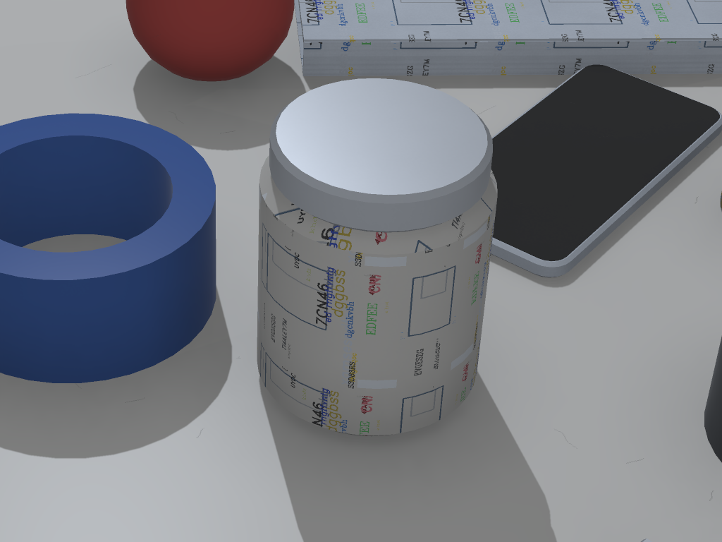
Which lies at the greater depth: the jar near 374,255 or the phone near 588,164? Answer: It's the phone.
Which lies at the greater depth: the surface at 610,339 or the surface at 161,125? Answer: It's the surface at 161,125.
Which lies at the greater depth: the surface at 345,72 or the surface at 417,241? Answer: It's the surface at 345,72.
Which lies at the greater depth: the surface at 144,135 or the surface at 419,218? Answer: It's the surface at 144,135.
